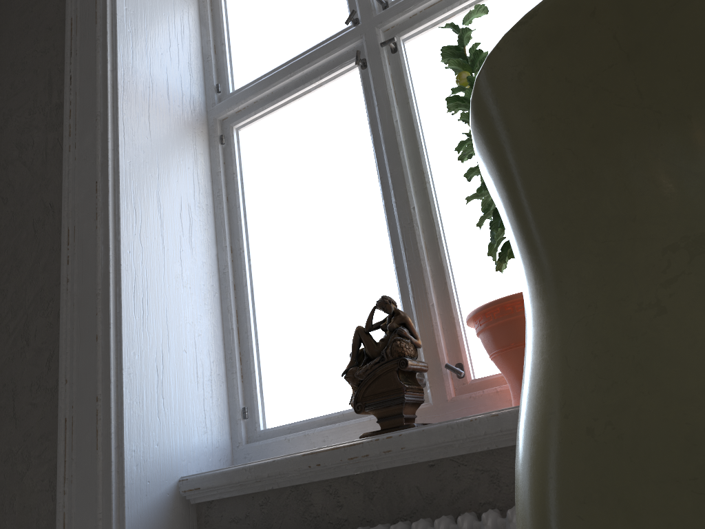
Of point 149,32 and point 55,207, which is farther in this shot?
point 149,32

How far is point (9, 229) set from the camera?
196 cm

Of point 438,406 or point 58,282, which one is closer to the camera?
point 438,406

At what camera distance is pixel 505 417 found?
3.87ft

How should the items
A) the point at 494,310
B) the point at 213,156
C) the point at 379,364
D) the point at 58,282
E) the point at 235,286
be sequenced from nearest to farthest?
1. the point at 494,310
2. the point at 379,364
3. the point at 58,282
4. the point at 235,286
5. the point at 213,156

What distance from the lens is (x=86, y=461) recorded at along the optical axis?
1485 mm

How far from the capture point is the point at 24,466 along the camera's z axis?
165 centimetres

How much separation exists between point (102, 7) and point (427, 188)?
47.2 inches

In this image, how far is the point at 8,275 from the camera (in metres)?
1.90

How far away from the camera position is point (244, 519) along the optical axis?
151 centimetres

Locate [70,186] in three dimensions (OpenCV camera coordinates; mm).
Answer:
(-898, -228, 1777)

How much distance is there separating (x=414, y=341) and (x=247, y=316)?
0.67 meters

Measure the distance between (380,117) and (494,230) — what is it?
601mm

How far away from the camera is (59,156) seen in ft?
6.24

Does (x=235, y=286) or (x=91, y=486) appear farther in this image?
(x=235, y=286)

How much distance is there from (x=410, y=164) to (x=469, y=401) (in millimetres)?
670

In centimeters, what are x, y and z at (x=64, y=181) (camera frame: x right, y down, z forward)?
(-92, -24, 179)

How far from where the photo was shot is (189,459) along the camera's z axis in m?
1.62

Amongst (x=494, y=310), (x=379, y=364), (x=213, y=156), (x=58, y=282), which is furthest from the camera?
(x=213, y=156)

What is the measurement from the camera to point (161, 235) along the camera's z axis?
1784 mm

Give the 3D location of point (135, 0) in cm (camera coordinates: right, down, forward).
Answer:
(-80, -87, 201)

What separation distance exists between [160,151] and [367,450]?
45.2 inches

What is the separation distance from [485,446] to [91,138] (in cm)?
140
